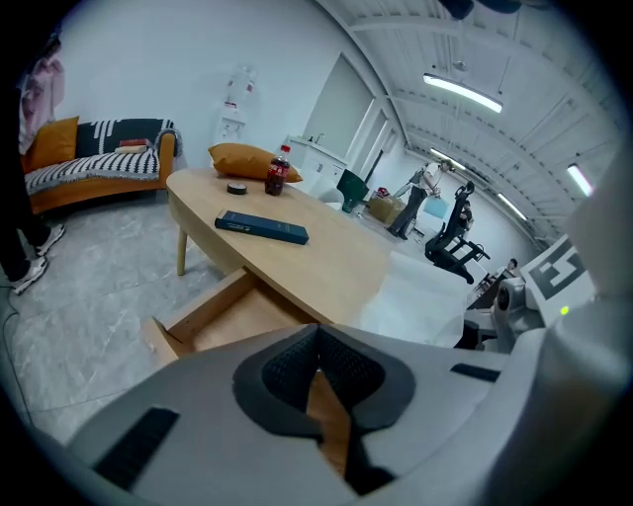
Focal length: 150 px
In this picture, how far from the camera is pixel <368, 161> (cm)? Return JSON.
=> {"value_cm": 362}
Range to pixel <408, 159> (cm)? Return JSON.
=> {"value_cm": 411}
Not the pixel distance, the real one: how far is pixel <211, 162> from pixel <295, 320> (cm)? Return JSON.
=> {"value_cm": 161}
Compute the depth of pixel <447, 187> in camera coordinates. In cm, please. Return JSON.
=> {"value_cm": 342}
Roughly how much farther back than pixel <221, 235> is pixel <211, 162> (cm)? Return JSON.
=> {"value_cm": 89}
